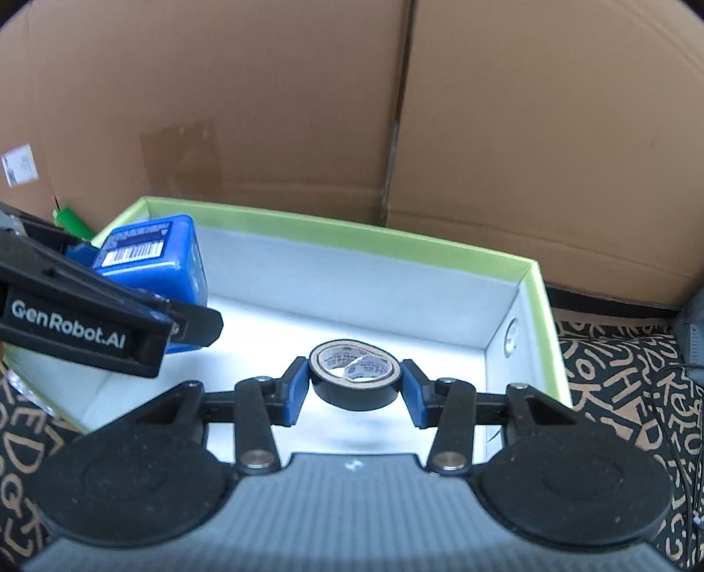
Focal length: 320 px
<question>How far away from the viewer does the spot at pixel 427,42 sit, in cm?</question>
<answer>approximately 13.8 centimeters</answer>
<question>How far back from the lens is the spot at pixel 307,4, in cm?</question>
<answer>approximately 13.2 centimeters</answer>
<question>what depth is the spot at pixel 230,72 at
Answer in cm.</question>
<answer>approximately 15.9 centimeters</answer>
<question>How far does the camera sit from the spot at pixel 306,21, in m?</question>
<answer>approximately 0.139 meters</answer>
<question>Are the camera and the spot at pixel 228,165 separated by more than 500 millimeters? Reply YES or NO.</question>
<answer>NO</answer>
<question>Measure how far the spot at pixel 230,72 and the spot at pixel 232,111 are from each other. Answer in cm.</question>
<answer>approximately 2.7 centimeters</answer>
